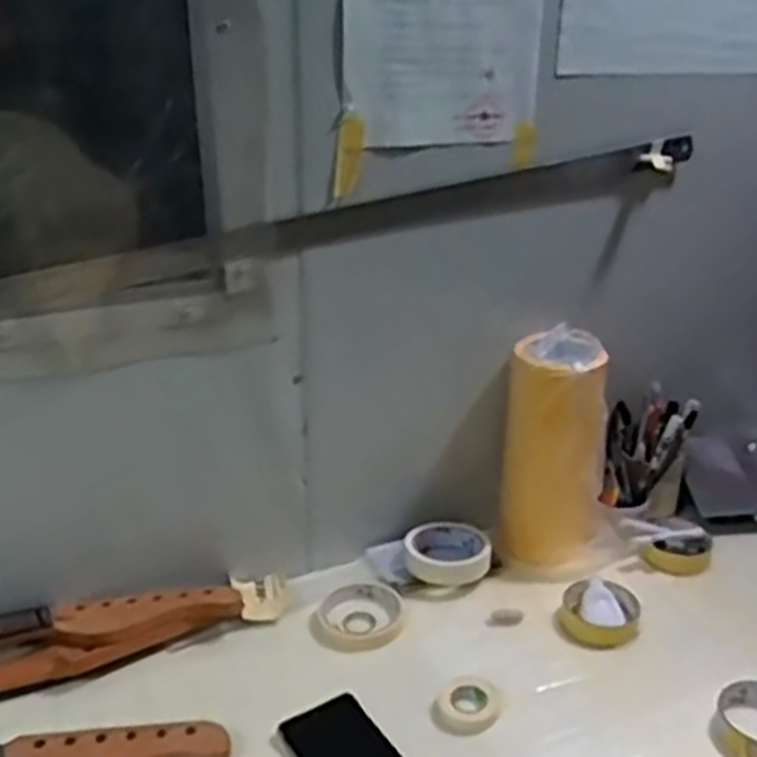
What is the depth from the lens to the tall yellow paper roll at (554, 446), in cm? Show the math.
Opposite edges: (560, 323), (545, 568)
Physical size parallel to the image plane ≈ 27.7 cm
Size in pixels = √((560 - 545)² + (568 - 323)²) = 245 px
Focal length ≈ 920 px
Distance from the camera = focal length · physical size / size in pixels = 920 · 27.7 / 245 = 104.0 cm
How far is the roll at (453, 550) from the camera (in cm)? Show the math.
Opposite edges: (405, 553), (492, 553)
Physical size parallel to the image plane ≈ 9.8 cm
Size in pixels = 492 - 405 = 87 px
Distance from the camera = focal length · physical size / size in pixels = 920 · 9.8 / 87 = 103.6 cm
